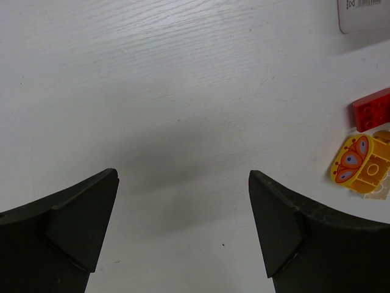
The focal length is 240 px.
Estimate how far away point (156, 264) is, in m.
0.314
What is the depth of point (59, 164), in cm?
26.3
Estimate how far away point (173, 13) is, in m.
0.231
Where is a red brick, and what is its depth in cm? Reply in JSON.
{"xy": [373, 110], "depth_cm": 25.8}
